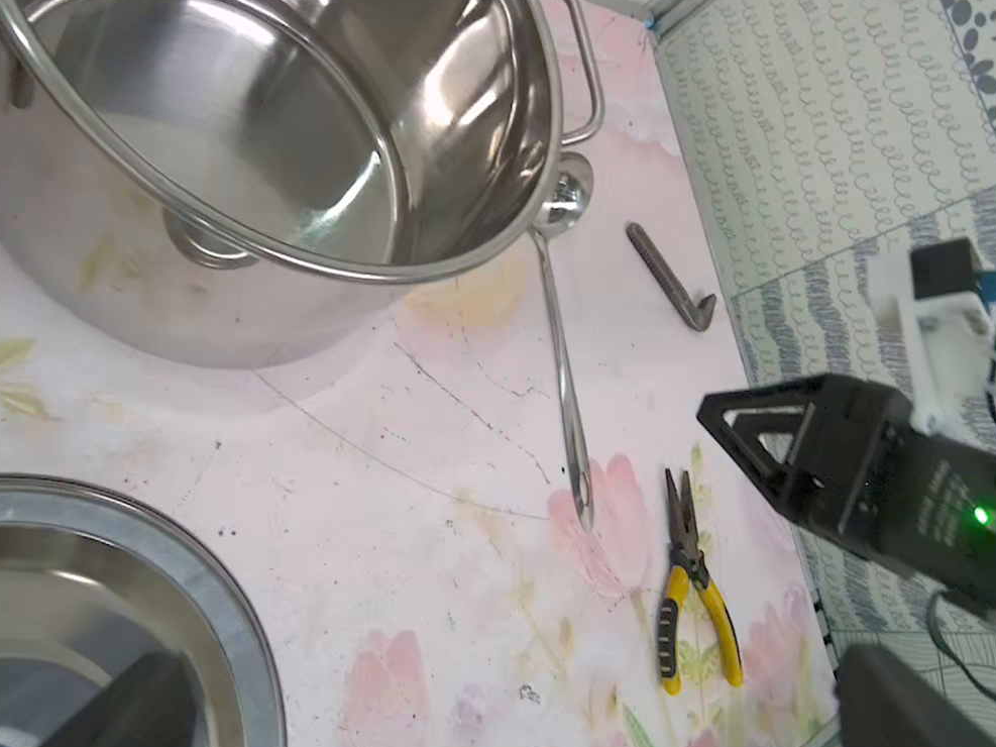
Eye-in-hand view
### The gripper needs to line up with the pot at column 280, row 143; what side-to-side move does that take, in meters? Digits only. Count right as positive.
-0.155

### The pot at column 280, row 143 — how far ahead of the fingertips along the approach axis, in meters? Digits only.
0.386

